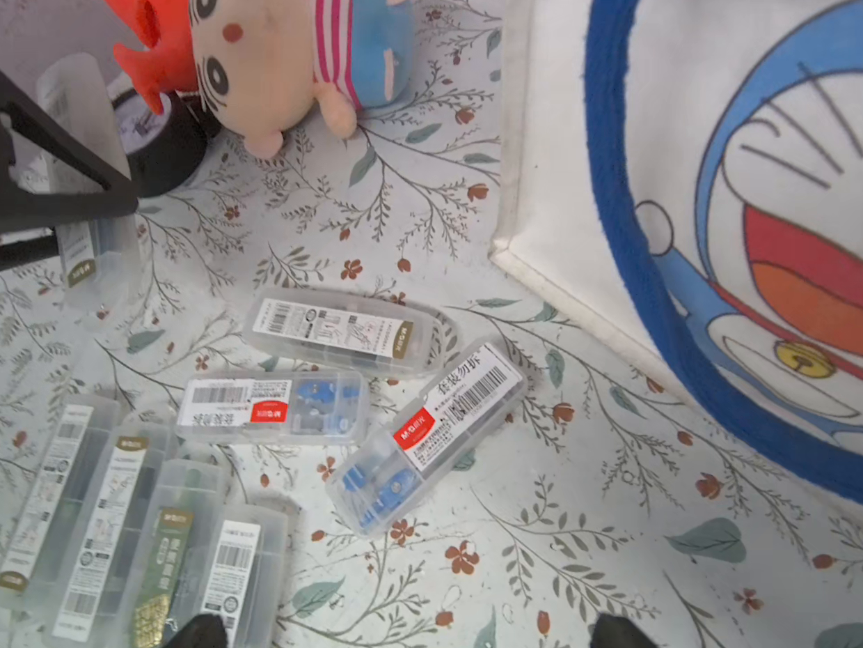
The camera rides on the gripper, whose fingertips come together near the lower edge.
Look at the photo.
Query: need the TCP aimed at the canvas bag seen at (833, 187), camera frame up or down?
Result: up
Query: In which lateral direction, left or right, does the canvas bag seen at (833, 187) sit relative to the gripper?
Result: right
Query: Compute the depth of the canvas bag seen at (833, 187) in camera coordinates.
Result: 0.133 metres
